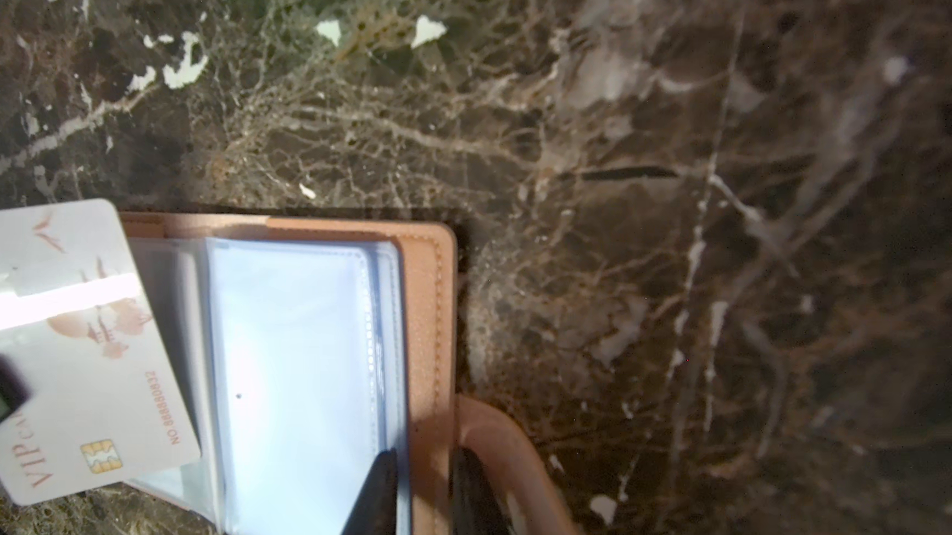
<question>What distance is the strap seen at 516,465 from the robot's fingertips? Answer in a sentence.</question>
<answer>The strap seen at 516,465 sits 2.4 cm from the gripper's fingertips.</answer>
